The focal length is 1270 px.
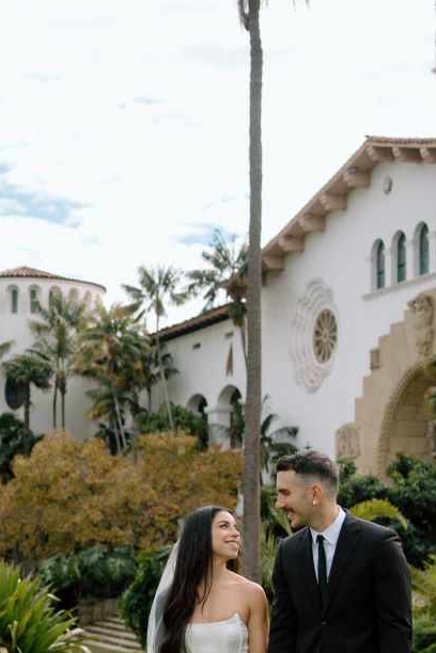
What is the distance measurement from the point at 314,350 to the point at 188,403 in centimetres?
978

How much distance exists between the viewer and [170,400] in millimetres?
46235

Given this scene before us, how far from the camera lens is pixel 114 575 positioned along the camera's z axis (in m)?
32.6

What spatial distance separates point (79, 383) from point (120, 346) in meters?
7.45

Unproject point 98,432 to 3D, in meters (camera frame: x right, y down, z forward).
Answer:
(-4.59, 4.09, 48.82)

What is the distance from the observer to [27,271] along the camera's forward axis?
53.9 metres

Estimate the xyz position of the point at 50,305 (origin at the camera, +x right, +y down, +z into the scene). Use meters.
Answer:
(-6.87, -0.85, 52.40)

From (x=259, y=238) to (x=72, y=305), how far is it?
30.8 m

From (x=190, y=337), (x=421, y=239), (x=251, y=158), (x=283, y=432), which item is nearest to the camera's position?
(x=251, y=158)

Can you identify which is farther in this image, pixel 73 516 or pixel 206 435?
pixel 206 435

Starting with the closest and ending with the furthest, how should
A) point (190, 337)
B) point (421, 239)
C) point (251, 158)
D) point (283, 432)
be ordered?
point (251, 158) → point (421, 239) → point (283, 432) → point (190, 337)

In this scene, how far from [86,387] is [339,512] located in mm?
47724

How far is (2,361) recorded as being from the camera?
52200 millimetres

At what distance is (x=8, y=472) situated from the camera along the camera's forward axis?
49.8 metres

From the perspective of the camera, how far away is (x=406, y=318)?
31003mm

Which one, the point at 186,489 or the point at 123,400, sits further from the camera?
the point at 123,400

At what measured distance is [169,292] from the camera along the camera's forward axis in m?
47.9

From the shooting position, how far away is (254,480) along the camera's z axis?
2173 centimetres

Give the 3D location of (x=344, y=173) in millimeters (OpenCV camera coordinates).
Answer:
(3250, -3915, 33366)

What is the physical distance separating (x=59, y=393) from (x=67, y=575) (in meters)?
19.7

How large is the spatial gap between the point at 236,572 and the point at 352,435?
92.2ft

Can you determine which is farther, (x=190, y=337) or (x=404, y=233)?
(x=190, y=337)

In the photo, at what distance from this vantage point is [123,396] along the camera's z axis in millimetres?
47515
